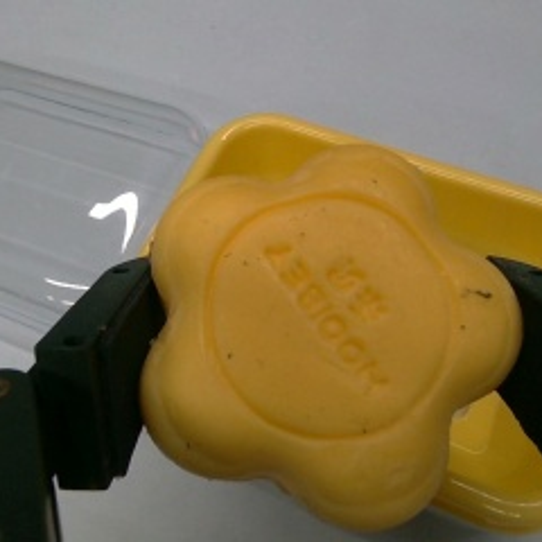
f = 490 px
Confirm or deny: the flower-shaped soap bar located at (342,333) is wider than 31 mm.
Yes

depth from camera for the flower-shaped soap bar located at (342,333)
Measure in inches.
2.6 in

